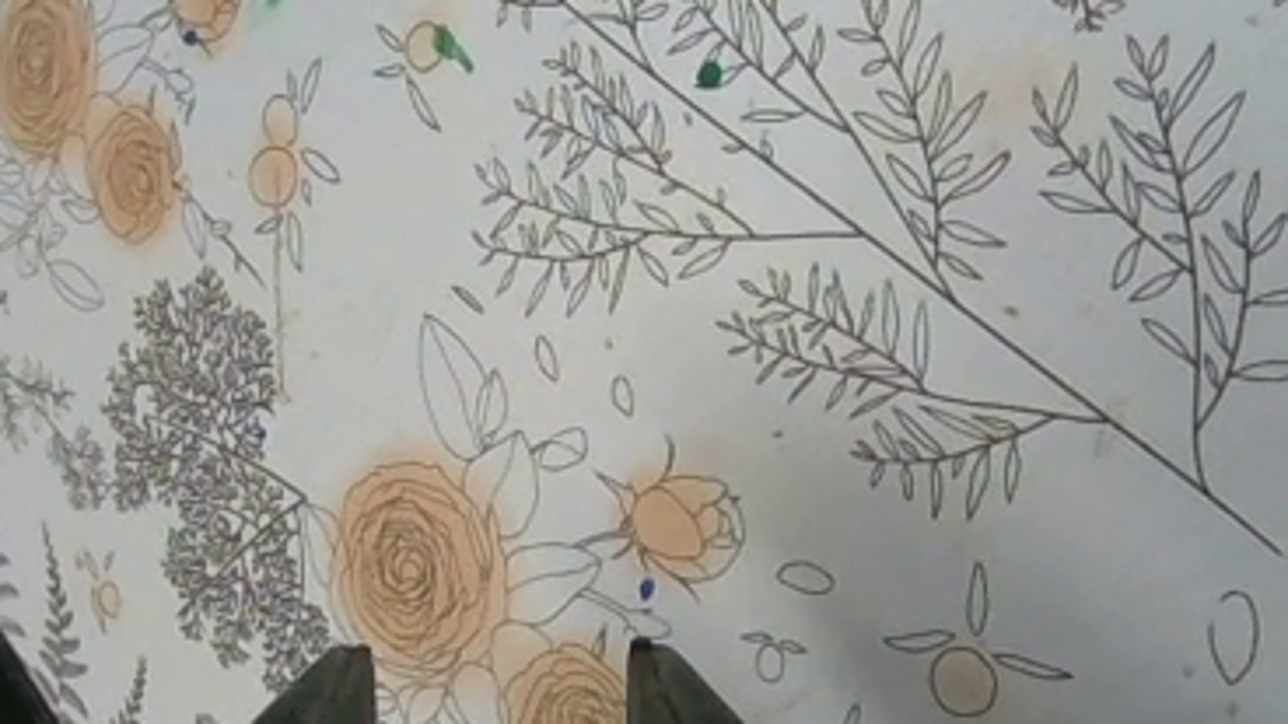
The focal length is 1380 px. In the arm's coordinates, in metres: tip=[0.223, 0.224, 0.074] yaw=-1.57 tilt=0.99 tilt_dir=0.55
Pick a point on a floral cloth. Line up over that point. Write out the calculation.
Floral cloth: pixel (911, 187)
Going straight down, the gripper lands at: (771, 610)
Error right in the image ≈ 0.021 m
Error up in the image ≈ 0.058 m
Image right, in the arm's axes = (cos(yaw), sin(yaw)) = (cos(-1.57), sin(-1.57)) = (0.001, -1.000)
Image up, in the arm's axes = (-sin(yaw), cos(yaw)) = (1.000, 0.001)
Move = error right × image right + error up × image up = 0.021 × (0.001, -1.000) + 0.058 × (1.000, 0.001) = (0.058, -0.021) m
New position = tip + move = (0.223, 0.224) + (0.058, -0.021) = (0.281, 0.203) m
Length of the move = √(0.058² + (-0.021)²) = 0.062 m
Lined up before moving (within 0.02 m)? 0.062 ≥ 0.02, so no
